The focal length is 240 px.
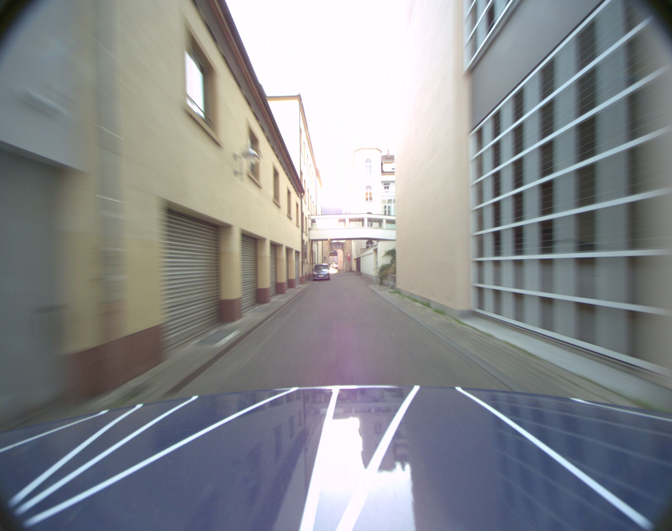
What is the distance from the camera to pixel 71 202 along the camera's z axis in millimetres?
2720

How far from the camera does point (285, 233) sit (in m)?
14.3

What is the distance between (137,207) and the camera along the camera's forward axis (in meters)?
3.66

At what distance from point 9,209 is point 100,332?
154 centimetres

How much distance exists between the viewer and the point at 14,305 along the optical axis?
2.39 m

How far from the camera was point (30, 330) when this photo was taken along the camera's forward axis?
250 cm

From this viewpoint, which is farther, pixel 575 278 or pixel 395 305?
pixel 395 305

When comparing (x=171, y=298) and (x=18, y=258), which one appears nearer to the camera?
(x=18, y=258)

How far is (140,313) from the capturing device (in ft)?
12.0

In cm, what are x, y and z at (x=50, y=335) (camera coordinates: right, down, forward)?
(-325, 77, 267)

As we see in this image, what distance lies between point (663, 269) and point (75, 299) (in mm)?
5971

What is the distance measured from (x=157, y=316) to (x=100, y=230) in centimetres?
168

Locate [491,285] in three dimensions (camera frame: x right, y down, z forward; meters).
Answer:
(3.25, 0.37, 4.99)

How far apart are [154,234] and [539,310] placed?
21.3ft

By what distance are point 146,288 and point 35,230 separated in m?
1.44

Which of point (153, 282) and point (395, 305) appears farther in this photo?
point (395, 305)

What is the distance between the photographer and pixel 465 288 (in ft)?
18.7

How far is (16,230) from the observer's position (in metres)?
2.40

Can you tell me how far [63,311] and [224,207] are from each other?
4.31m

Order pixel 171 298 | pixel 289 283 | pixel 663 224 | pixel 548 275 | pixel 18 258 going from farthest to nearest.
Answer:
pixel 289 283
pixel 171 298
pixel 548 275
pixel 18 258
pixel 663 224

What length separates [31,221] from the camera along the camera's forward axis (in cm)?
253

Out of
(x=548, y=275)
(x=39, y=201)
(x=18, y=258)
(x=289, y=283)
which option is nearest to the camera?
(x=18, y=258)

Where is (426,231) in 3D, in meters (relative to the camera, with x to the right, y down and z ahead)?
(2.87, -1.16, 7.57)
